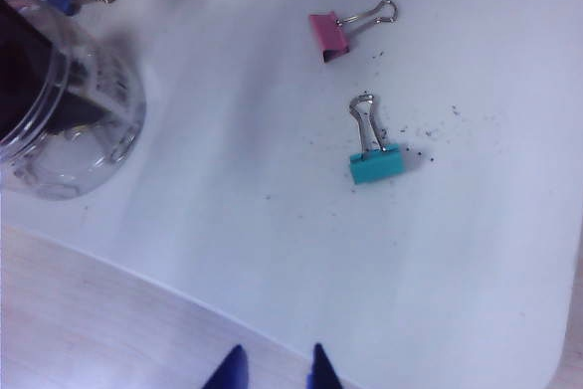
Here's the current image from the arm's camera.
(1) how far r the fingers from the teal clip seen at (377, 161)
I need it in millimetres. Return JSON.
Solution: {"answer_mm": 138}
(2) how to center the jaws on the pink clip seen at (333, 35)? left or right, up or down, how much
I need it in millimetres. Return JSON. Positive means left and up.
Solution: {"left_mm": -10, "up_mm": 16}
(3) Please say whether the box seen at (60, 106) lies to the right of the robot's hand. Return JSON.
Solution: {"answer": false}
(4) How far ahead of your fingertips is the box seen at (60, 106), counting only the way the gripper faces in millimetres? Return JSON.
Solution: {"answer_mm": 135}
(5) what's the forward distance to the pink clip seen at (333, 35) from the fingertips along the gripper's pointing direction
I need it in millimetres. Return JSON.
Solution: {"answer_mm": 196}
